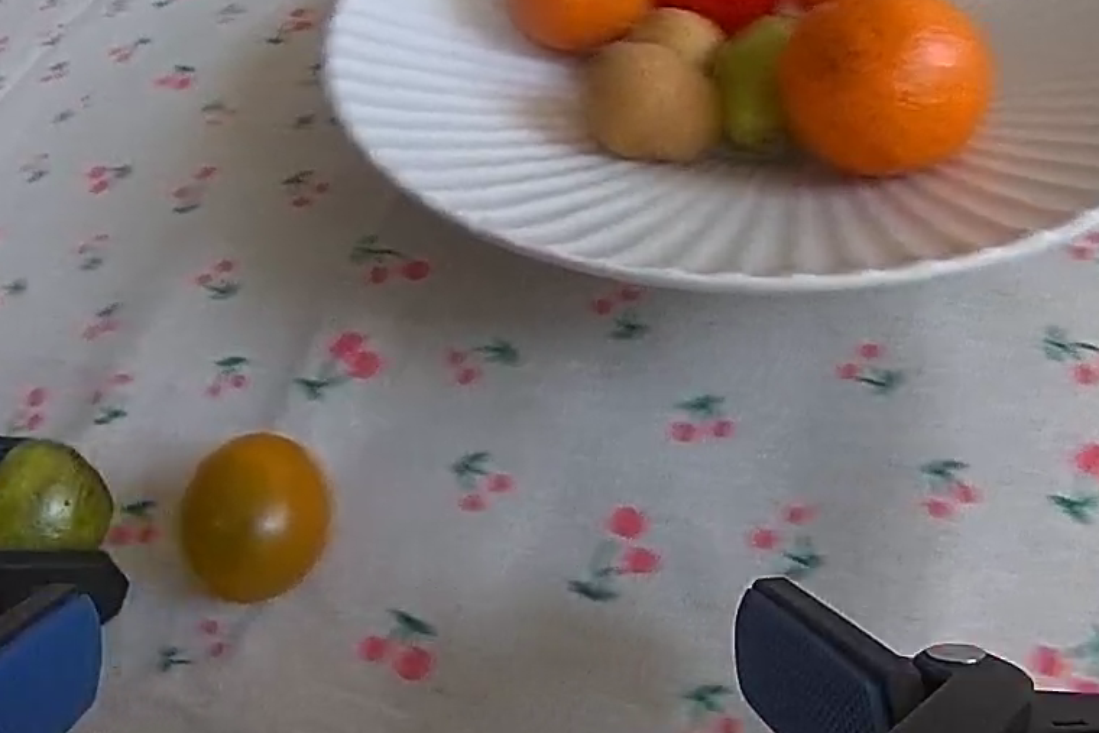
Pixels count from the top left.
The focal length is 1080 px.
[request] Starting your eye at the yellow-orange tomato located at 258,508 in the image and moving it to the large orange located at 884,77, does your gaze move left or right?
[reply] Right.
[request] Suppose the large orange located at 884,77 stays put and the yellow-orange tomato located at 258,508 gets nudged toward it. Seen from the camera, does the yellow-orange tomato located at 258,508 slide left or right?
[reply] Right.
